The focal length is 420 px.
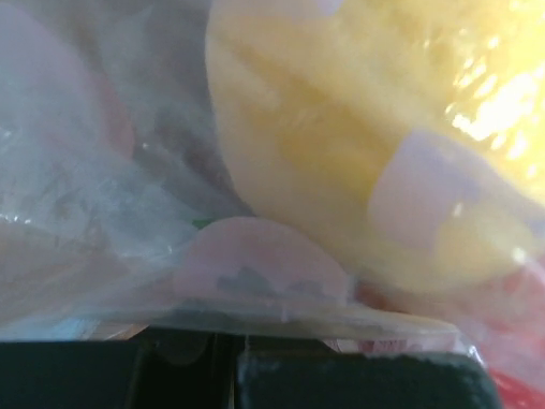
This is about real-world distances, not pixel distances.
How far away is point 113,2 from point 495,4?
0.332ft

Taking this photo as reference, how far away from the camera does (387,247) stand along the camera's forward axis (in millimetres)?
104

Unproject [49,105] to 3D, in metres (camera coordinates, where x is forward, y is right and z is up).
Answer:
(0.118, -0.065, 0.029)

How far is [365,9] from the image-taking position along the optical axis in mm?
101

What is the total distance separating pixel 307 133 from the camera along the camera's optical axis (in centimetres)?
9.8

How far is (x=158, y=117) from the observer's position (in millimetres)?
113

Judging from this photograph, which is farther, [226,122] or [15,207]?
[15,207]

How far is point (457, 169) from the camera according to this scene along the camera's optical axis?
10.4 cm

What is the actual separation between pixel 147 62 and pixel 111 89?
0.043ft

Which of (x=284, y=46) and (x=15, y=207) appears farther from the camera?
(x=15, y=207)

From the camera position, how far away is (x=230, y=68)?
0.098 m

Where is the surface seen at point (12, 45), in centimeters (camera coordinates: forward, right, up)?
(11.3, -7.3, 4.4)

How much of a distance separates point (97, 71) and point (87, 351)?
0.102 meters

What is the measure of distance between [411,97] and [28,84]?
0.105 metres

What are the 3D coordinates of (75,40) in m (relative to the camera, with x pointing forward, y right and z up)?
(0.114, -0.055, 0.046)

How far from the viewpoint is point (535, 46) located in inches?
4.27

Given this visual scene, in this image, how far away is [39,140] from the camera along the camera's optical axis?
0.395 feet

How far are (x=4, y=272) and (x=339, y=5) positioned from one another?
0.375 ft

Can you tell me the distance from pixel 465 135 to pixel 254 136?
0.174 feet

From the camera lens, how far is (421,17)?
0.104 m
